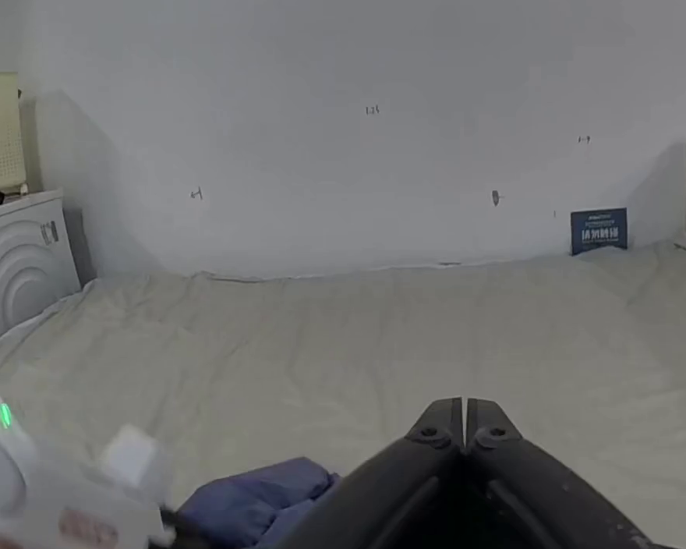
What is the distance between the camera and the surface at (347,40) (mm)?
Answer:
Roughly 1172mm.
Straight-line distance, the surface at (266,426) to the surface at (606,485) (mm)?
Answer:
I get 465mm.
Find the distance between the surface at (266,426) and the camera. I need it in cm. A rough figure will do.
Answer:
65cm.
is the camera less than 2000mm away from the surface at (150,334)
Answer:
yes
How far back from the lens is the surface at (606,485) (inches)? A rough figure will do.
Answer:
Roughly 16in.
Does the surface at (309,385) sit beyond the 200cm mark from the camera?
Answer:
no
